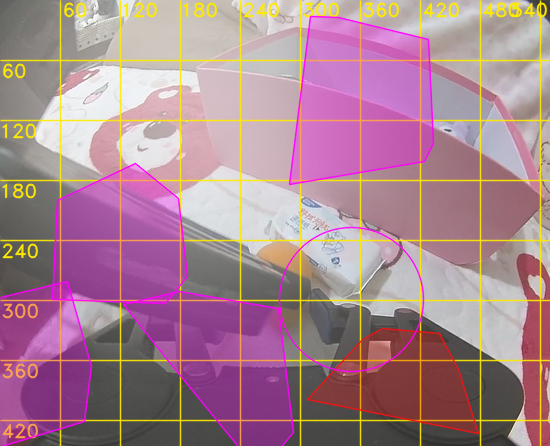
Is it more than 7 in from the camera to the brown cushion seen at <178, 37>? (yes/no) yes
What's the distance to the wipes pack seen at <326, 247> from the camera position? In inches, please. 7 in
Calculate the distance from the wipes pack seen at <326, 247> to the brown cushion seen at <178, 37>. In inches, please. 20 in
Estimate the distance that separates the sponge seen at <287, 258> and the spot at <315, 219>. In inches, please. 2 in
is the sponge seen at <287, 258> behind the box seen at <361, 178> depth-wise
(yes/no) no
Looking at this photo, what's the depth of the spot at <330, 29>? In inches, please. 11 in
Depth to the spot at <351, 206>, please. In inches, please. 8 in
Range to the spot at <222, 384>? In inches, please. 2 in
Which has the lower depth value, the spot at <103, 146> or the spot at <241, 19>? the spot at <103, 146>
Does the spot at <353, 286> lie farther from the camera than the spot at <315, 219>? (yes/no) no
